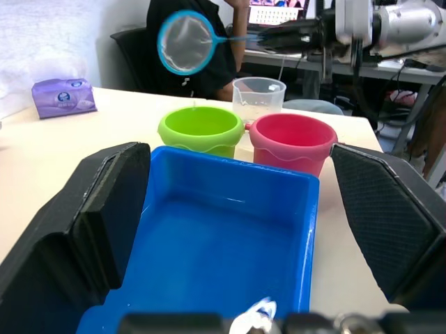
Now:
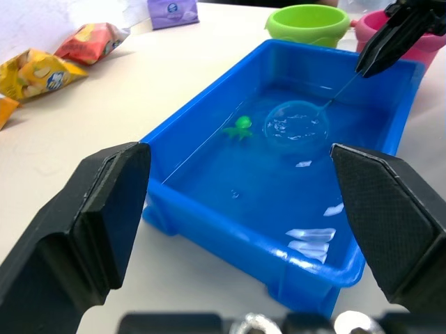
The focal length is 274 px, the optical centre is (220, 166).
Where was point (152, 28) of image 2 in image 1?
[39, 117]
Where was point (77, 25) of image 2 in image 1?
out of view
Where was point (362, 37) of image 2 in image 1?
[257, 144]
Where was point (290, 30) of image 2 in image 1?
[184, 138]
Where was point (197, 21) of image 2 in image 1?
[94, 109]
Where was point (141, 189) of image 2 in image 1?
on the gripper
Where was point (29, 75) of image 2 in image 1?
out of view
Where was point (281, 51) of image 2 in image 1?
[176, 159]
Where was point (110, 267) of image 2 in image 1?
on the gripper
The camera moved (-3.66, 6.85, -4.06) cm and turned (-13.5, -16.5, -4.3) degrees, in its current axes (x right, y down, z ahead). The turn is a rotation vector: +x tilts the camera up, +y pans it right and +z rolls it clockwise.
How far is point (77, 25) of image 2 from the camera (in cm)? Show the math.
Same point in image 1: out of view, so can't triangulate
Depth by eye ≈ 59.4 cm
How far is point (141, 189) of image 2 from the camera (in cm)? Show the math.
Same point in image 1: it moves with the camera, so can't triangulate
Depth by eye ≈ 8.6 cm
